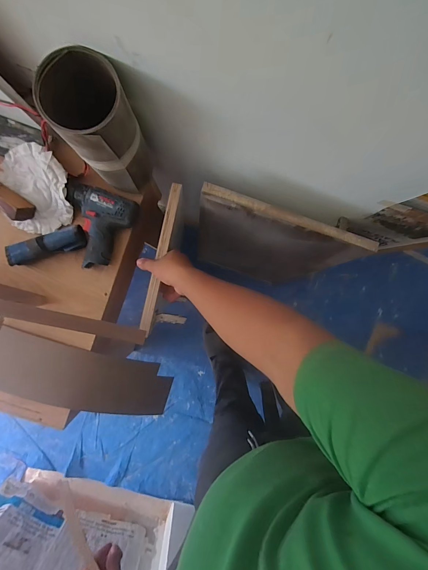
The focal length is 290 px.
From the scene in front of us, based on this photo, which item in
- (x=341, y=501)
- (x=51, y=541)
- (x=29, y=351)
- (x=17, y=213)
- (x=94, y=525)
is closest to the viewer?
(x=341, y=501)

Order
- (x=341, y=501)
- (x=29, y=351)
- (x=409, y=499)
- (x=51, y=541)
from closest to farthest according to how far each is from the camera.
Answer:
(x=409, y=499) → (x=341, y=501) → (x=29, y=351) → (x=51, y=541)

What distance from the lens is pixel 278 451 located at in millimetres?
381

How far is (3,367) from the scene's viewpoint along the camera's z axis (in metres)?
0.643

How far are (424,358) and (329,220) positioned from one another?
1.100 metres

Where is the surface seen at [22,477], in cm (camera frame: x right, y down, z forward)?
(-83.1, 83.6, 126.1)

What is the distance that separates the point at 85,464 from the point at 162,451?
337mm

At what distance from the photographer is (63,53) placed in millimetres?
385

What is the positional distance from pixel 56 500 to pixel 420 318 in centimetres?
177.7

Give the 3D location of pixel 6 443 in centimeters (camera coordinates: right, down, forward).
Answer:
(-91.6, 69.7, 127.8)

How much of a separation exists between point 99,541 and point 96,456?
288mm

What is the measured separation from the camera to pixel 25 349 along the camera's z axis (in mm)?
656

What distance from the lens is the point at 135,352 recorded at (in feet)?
4.206

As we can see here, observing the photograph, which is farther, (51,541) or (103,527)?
(103,527)

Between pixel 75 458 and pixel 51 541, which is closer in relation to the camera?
pixel 51 541

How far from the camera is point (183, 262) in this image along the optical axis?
1.683ft

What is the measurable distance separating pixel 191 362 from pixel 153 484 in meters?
0.567

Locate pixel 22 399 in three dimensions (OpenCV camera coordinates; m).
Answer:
(-0.428, 0.256, 0.648)

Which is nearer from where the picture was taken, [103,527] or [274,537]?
[274,537]

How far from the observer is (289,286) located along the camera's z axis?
49.91 inches

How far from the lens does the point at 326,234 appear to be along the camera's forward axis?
0.533 m

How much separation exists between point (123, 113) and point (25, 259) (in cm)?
37.9

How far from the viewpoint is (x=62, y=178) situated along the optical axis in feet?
1.938
